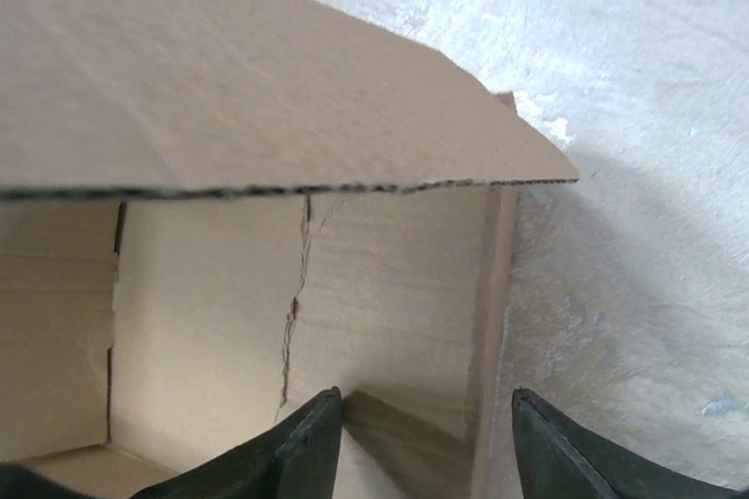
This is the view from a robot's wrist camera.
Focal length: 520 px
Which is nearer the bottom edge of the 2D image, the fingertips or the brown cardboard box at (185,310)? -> The fingertips
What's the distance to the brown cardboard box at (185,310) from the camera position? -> 0.270 metres
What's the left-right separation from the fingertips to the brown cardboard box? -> Left 0.129 metres
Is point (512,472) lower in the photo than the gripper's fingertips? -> Yes
